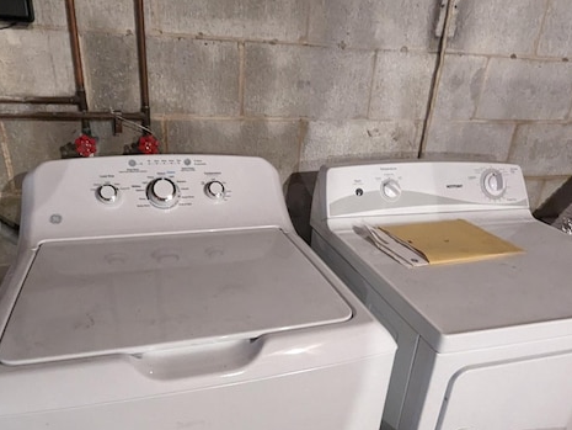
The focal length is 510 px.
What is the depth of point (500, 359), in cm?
88.6
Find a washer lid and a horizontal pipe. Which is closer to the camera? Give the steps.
Washer lid: pixel (164, 295), depth: about 86.8 cm
Horizontal pipe: pixel (5, 100), depth: about 117.0 cm
Compare the depths: 86.8 < 117.0
Answer: washer lid
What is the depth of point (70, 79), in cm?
119.6
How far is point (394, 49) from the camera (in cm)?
136.1
